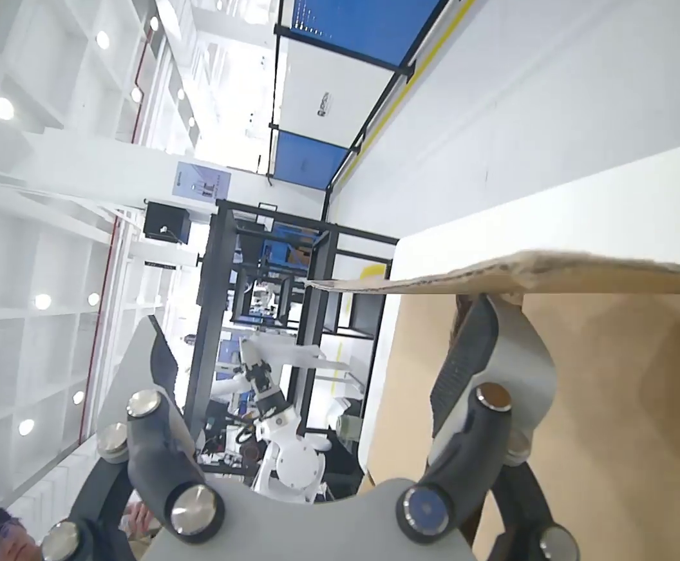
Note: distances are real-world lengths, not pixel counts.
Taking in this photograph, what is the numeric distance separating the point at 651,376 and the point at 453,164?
175.7 centimetres

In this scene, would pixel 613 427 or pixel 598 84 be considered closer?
pixel 613 427

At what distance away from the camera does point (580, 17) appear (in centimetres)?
111.6

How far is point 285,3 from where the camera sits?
7.142ft

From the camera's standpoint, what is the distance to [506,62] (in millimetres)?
1511

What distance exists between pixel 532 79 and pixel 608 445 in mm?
1541

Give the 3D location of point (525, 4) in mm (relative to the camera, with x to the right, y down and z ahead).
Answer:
(852, -1259, 1419)

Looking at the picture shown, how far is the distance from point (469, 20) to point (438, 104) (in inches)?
19.49

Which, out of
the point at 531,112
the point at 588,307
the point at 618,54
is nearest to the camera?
the point at 588,307

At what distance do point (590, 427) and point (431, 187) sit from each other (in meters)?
1.898

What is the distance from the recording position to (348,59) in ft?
8.551

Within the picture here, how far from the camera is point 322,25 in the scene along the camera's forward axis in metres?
2.311

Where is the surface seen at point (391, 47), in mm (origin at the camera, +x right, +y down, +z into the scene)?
(390, -1790, 2461)

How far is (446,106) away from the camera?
202.9 centimetres

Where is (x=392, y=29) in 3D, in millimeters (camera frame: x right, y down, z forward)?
(377, -1813, 2296)

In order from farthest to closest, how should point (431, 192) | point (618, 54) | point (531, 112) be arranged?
point (431, 192) > point (531, 112) > point (618, 54)

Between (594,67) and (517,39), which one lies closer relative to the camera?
(594,67)

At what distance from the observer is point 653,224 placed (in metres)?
0.279

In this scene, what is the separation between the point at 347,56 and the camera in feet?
8.422

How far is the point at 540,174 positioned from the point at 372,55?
2010 mm

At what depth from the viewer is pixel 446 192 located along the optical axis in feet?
5.974

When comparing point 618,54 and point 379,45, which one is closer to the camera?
point 618,54

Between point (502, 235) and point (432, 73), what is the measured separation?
7.831 ft
